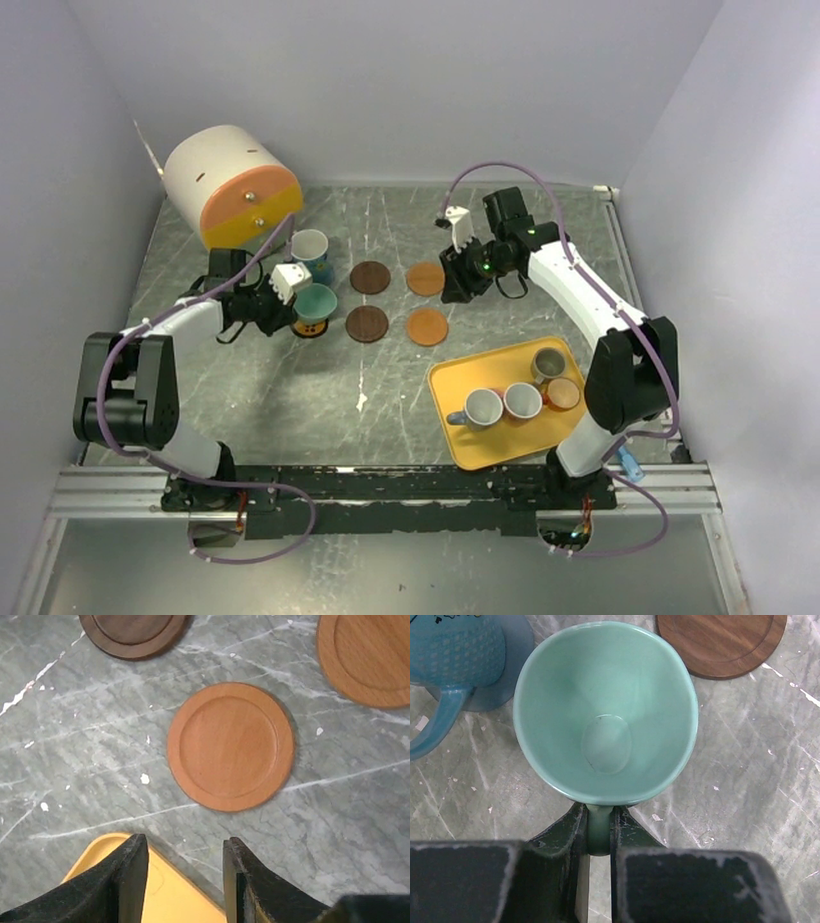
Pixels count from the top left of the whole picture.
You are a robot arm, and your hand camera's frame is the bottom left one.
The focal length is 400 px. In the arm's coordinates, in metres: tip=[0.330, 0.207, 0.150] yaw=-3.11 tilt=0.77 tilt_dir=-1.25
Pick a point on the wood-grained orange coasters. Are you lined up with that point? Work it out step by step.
Wood-grained orange coasters: at (231, 744)
Spot straight below the gripper: (246, 793)
Gap right in the image ≈ -0.011 m
Gap up in the image ≈ 0.033 m
Image right, in the arm's axes = (cos(yaw), sin(yaw)) = (cos(-3.11), sin(-3.11)) = (-1.000, -0.032)
Image up, in the arm's axes = (-sin(yaw), cos(yaw)) = (0.032, -1.000)
Move = gap right · image right + gap up · image up = -0.011 · (-1.000, -0.032) + 0.033 · (0.032, -1.000) = (0.012, -0.033) m
Target = tip + move = (0.330, 0.207) + (0.012, -0.033) = (0.342, 0.174) m
Distance to move = √(0.012² + (-0.033)²) = 0.035 m
Lined up (within 0.02 m)? 0.035 ≥ 0.02, so no
